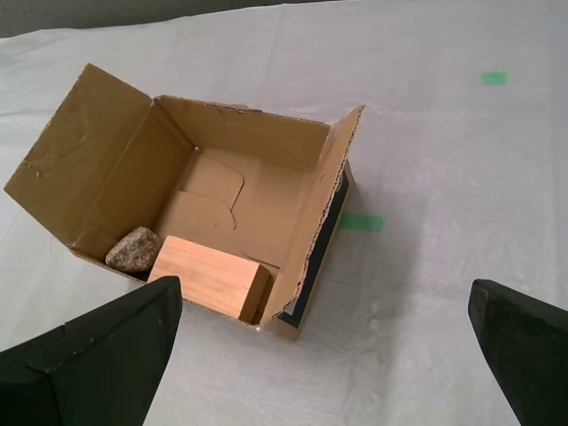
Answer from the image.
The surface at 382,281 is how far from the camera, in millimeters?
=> 413 millimeters.
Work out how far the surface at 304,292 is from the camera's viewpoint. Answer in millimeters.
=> 410 millimeters.
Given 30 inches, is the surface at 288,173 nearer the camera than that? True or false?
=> True.
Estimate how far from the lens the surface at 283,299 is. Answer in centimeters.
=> 27.4 centimeters.
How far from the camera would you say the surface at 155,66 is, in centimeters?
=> 67.3 centimeters.
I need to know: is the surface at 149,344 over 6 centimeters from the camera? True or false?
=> True.
